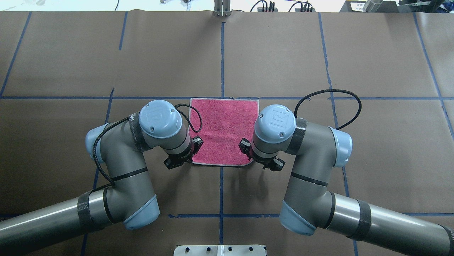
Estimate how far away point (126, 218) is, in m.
0.492
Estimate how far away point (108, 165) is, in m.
0.499
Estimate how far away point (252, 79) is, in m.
0.928
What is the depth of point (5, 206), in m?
0.756
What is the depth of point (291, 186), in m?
0.503
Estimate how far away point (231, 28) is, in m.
1.012
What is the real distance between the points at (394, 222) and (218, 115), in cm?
57.4
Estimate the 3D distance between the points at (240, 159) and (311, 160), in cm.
34.9
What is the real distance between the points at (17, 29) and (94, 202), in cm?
94.7
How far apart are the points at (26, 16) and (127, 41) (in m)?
0.454
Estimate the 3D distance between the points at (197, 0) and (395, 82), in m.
0.938
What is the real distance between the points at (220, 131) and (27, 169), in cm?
63.2
